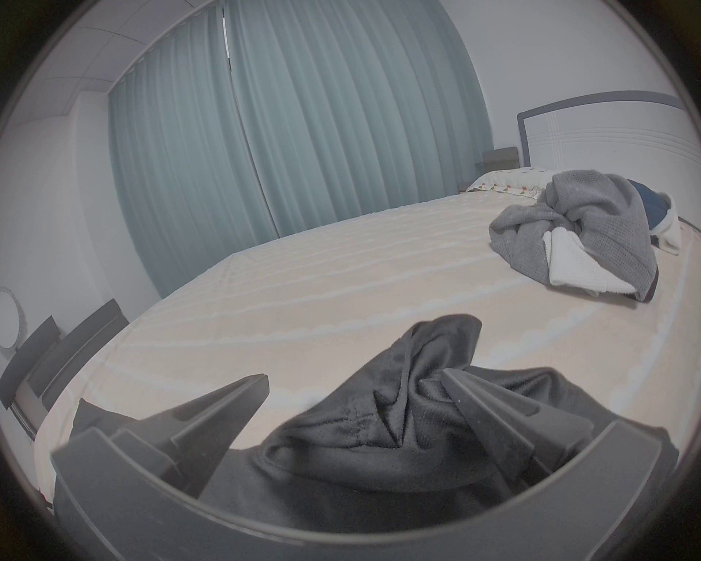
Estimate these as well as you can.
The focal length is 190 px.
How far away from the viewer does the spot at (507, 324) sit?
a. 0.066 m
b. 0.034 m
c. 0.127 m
c. 0.127 m
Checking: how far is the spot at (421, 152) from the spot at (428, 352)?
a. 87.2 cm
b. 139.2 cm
b. 139.2 cm
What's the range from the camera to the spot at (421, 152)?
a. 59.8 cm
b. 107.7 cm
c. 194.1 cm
b. 107.7 cm
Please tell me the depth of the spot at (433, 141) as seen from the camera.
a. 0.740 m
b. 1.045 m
b. 1.045 m
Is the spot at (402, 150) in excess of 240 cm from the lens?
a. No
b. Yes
a. No
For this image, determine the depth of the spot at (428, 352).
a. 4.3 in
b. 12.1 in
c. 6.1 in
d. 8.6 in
a. 4.3 in
